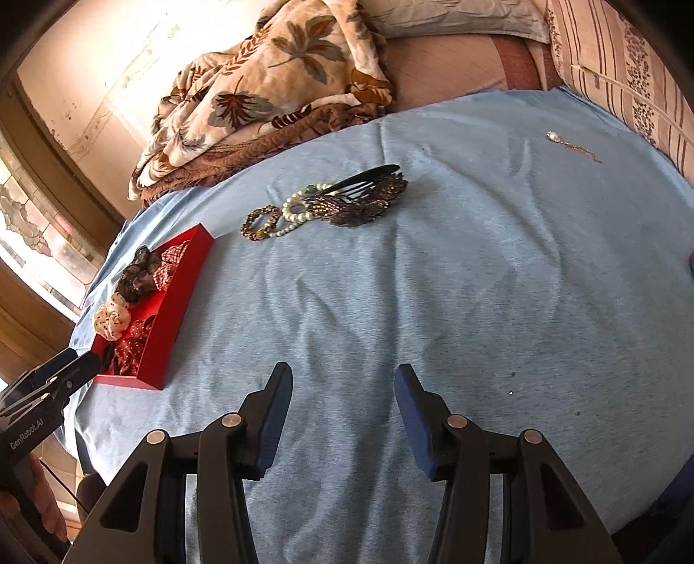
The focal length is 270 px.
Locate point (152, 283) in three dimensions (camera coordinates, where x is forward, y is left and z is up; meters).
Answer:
(0.330, 0.290, 0.024)

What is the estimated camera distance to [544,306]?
13.7 centimetres

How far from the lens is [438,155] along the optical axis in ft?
0.877

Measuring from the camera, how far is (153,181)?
1.797 ft

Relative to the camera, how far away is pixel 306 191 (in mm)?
316

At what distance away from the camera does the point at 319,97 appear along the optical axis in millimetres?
406

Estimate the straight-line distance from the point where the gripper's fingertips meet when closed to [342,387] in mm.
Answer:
41

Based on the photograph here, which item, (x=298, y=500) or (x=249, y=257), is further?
(x=249, y=257)

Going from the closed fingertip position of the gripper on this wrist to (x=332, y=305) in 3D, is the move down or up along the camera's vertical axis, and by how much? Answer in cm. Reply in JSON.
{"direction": "up", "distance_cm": 3.2}

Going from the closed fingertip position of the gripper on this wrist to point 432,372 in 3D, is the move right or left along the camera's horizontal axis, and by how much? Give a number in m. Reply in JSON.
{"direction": "right", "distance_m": 0.052}

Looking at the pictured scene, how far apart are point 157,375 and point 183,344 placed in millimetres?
47

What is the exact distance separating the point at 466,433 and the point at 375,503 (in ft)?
0.284

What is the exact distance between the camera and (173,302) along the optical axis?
0.887 ft

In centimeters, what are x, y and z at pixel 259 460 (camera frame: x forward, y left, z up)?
(6.4, 2.4, -4.7)

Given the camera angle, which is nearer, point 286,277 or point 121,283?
point 286,277

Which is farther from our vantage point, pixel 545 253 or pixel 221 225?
pixel 221 225

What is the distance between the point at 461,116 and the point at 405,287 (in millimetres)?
332

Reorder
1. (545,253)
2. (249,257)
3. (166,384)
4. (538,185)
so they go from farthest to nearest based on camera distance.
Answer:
1. (249,257)
2. (166,384)
3. (538,185)
4. (545,253)

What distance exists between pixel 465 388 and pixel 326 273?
14.8cm

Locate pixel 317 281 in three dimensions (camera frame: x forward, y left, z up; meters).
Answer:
(0.231, 0.022, 0.016)

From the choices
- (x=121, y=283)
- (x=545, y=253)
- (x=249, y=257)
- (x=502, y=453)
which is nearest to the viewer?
(x=502, y=453)

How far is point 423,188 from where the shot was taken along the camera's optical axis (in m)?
0.246

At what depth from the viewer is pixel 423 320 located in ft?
0.559

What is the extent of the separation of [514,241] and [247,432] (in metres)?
0.209

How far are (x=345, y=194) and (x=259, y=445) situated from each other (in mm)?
221

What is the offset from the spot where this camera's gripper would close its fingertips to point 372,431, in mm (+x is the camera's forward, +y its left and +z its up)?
(12, -16, -40)

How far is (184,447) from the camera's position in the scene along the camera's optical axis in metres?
0.065
